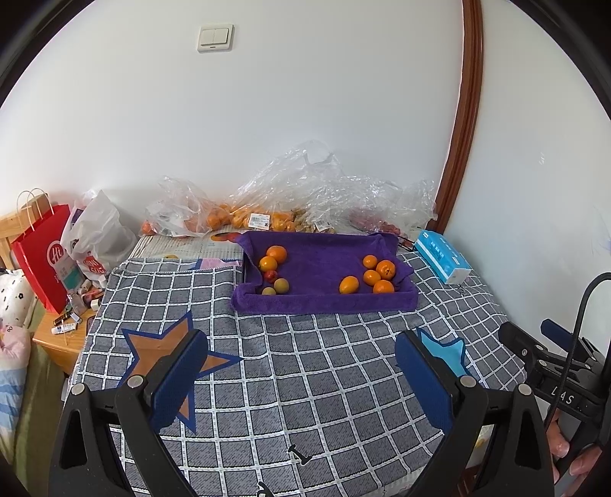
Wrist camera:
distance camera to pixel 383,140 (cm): 60.3
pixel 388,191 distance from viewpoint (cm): 50.3
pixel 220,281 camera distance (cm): 41.6
